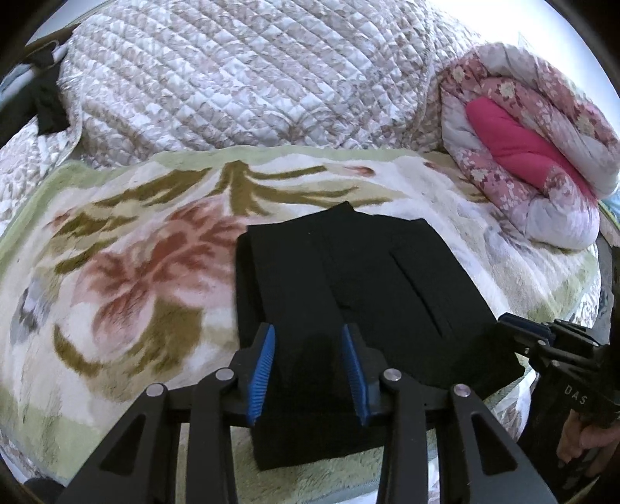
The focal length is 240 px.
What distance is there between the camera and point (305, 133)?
0.422 m

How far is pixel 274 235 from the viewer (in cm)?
19.1

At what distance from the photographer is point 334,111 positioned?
0.400 meters

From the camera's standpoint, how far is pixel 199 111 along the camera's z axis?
1.114 feet

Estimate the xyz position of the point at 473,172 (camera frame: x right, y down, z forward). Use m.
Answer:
(0.368, -0.206, 0.401)

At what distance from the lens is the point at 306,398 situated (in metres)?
0.121

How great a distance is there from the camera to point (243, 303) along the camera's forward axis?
0.174 metres

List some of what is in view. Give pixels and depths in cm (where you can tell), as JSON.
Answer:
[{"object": "fleece blanket", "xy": [128, 271], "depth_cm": 19.9}, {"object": "quilted bedspread", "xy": [240, 78], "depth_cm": 33.3}, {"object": "rolled pink comforter", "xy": [534, 154]}]

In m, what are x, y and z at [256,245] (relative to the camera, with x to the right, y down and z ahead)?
(-0.039, -0.015, 0.181)

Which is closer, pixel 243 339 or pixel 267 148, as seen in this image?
pixel 243 339

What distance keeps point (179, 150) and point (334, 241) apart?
37.0cm

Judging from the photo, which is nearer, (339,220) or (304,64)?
(339,220)

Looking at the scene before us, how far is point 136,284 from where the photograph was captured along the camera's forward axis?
7.35 inches

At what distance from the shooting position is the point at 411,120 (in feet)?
1.436

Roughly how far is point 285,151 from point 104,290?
342 mm

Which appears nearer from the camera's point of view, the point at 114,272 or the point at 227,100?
the point at 114,272

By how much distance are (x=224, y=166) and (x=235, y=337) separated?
277 mm
